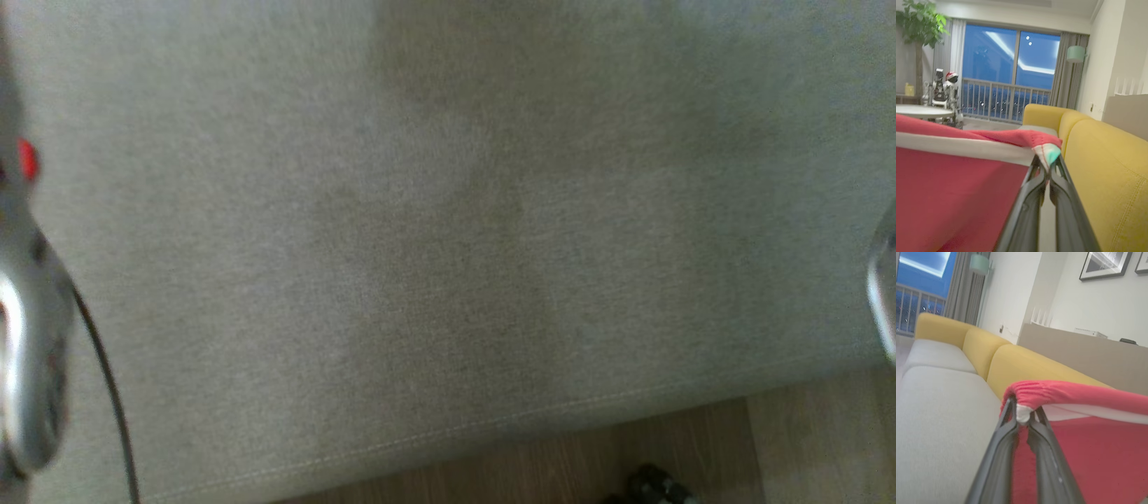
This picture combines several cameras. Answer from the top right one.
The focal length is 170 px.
The real-world width of the mint lamp located at (1075, 53) is close to 0.3 meters.
Of the backrest located at (1137, 182) and the green plant located at (917, 22), the more distant from the viewpoint is the green plant.
In this image, the depth of the mint lamp located at (1075, 53) is roughly 2.8 meters.
